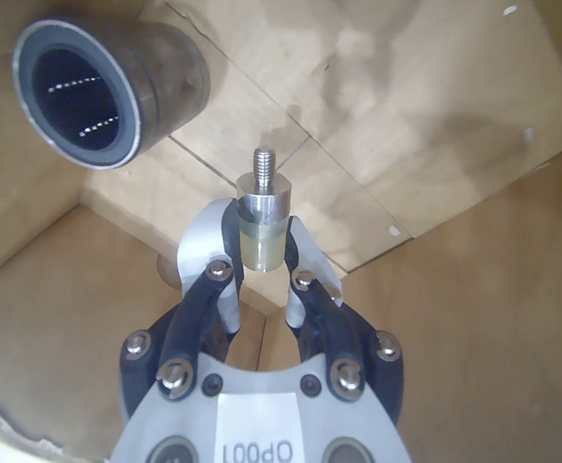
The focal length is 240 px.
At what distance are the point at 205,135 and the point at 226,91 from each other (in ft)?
0.102

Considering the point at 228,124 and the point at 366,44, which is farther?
the point at 228,124

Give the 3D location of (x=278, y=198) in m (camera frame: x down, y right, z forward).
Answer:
(-0.015, -0.001, 0.104)

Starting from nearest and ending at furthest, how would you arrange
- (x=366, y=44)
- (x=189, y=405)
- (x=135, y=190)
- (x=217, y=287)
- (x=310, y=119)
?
1. (x=189, y=405)
2. (x=217, y=287)
3. (x=366, y=44)
4. (x=310, y=119)
5. (x=135, y=190)

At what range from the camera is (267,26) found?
0.107 metres

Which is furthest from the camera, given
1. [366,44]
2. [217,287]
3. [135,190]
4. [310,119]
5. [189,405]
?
[135,190]

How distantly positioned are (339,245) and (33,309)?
0.722 ft

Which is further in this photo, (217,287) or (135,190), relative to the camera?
(135,190)

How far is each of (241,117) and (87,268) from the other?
16.3 cm

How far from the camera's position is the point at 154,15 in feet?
0.346

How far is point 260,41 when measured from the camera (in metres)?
0.111

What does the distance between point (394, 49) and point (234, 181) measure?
11.8 cm

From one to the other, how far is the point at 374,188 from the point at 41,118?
17.5 cm

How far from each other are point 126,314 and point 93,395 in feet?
0.178

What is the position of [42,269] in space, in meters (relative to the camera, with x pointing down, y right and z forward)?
(0.027, -0.167, 0.148)

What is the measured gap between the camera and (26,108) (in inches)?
2.93

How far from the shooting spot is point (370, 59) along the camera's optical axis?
115 mm

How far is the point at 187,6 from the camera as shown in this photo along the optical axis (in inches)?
4.06

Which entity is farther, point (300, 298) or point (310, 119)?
point (310, 119)

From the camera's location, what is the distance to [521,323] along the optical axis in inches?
4.31

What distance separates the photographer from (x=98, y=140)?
8.8 cm

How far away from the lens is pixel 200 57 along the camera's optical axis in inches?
4.52

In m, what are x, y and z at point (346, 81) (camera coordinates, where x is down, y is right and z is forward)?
(-0.079, 0.035, 0.121)
